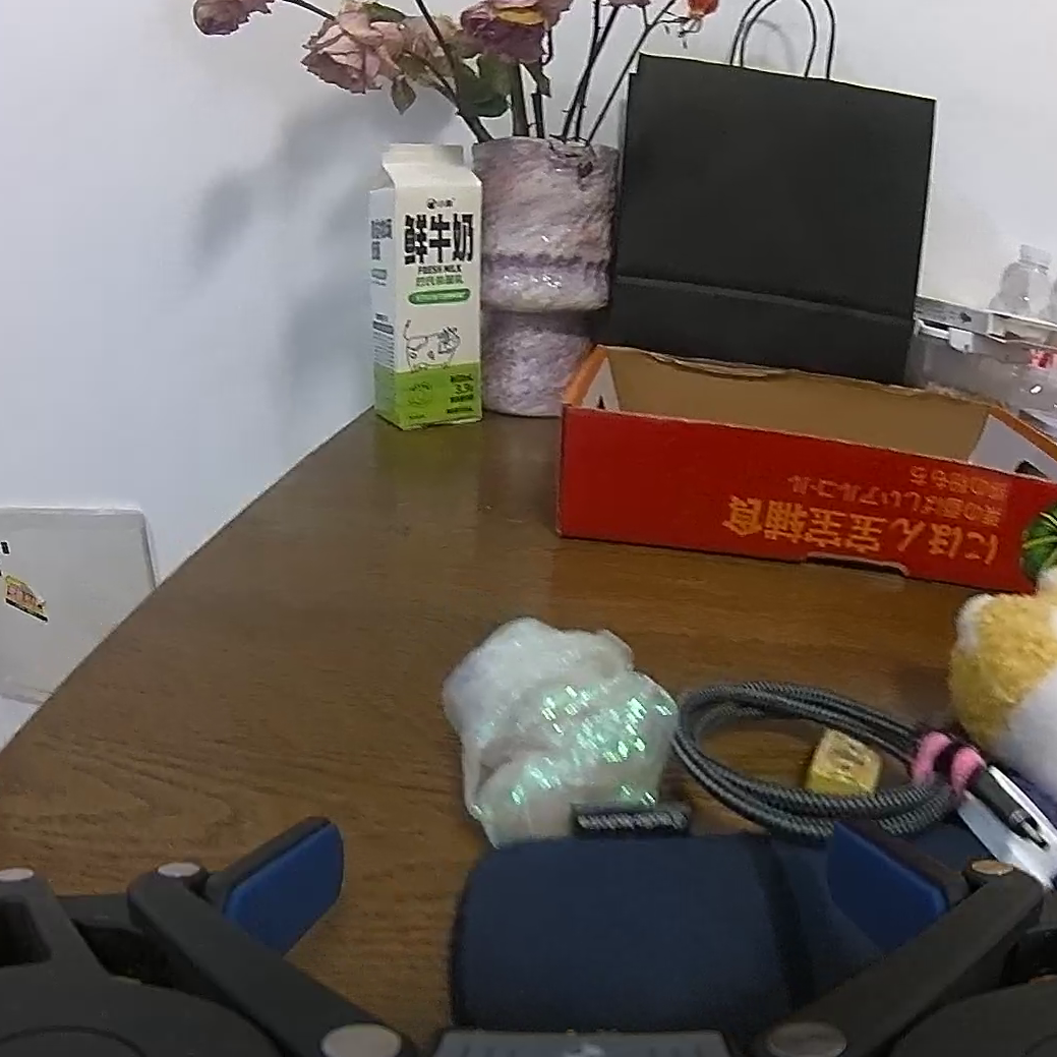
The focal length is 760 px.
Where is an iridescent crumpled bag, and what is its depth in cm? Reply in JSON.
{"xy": [555, 722], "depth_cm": 19.1}
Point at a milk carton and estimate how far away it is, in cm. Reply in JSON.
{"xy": [428, 295], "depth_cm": 53.3}
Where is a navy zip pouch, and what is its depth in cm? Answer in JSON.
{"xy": [622, 936], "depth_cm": 15.4}
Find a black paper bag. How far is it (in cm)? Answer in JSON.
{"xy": [769, 224], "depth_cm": 53.8}
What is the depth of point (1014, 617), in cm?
23.4
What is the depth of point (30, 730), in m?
0.231
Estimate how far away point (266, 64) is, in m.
0.558
